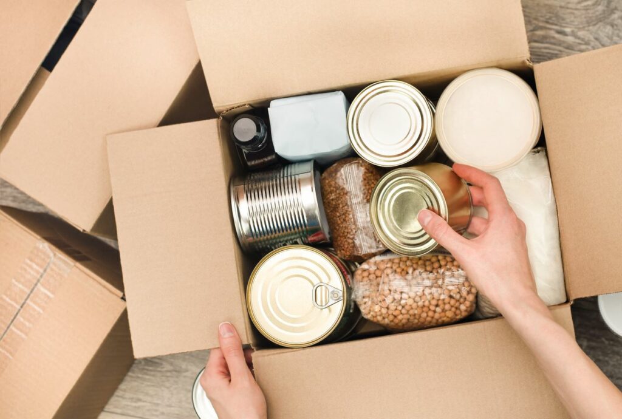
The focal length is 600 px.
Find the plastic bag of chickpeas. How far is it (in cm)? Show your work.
Pixel: (413, 291)
Edges: (354, 288), (475, 293)
Size in pixels = sqrt((475 - 354)^2 + (293 - 288)^2) = 121 px
True size: about 12.2 cm
Distance = focal length * true size / size in pixels = 600 * 12.2 / 121 = 60.5 cm
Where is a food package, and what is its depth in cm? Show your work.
Pixel: (537, 223)
Edges: (531, 151), (546, 304)
Size in pixels = sqrt((546 - 531)^2 + (304 - 151)^2) = 154 px
True size: about 14.9 cm
Distance = focal length * true size / size in pixels = 600 * 14.9 / 154 = 58.1 cm
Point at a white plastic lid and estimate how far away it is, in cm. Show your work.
Pixel: (488, 119)
Edges: (435, 126), (539, 113)
Size in pixels = sqrt((539 - 435)^2 + (126 - 113)^2) = 105 px
True size: about 10.1 cm
Distance = focal length * true size / size in pixels = 600 * 10.1 / 105 = 57.7 cm
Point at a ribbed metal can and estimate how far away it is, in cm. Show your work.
Pixel: (302, 297)
Edges: (248, 286), (359, 311)
Size in pixels = sqrt((359 - 248)^2 + (311 - 286)^2) = 114 px
True size: about 11.6 cm
Distance = focal length * true size / size in pixels = 600 * 11.6 / 114 = 61.1 cm
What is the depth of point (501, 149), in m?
0.580
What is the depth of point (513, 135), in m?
0.577
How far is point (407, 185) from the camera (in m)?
0.575
